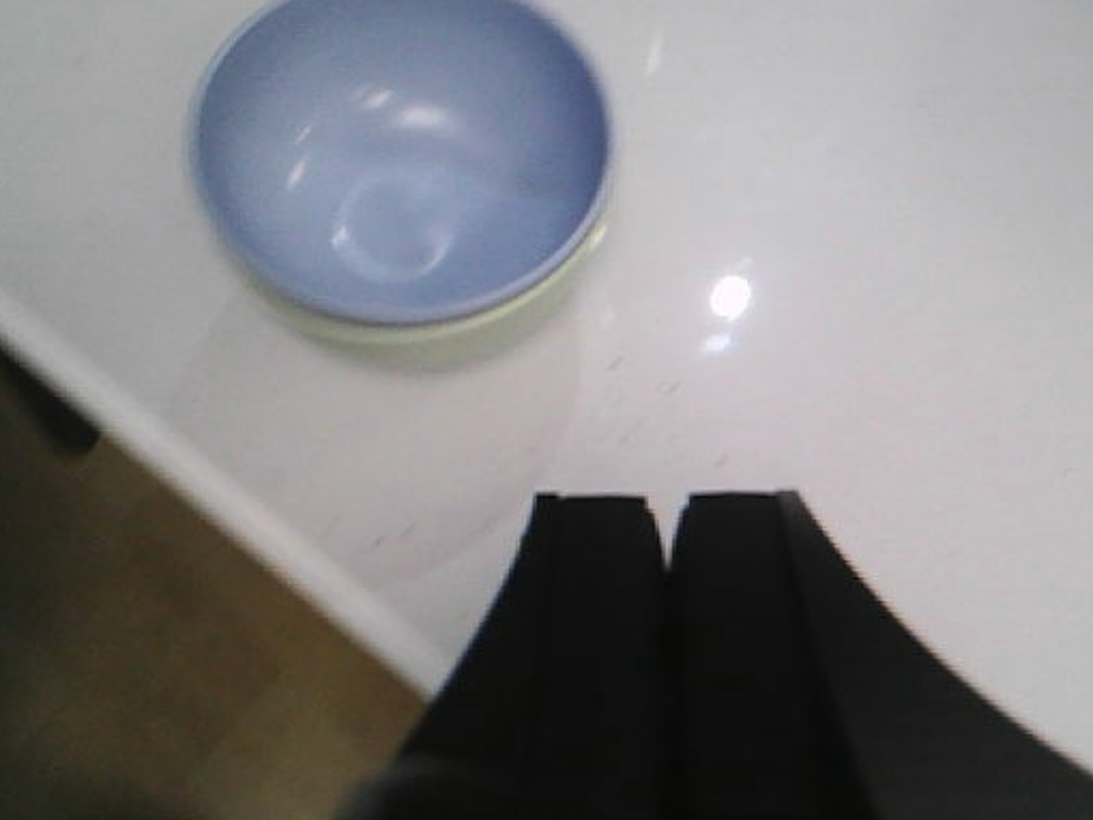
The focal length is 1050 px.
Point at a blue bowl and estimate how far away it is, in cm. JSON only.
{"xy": [400, 132], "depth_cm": 39.8}
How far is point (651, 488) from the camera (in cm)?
35.8
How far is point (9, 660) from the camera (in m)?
1.112
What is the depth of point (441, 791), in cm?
7.1
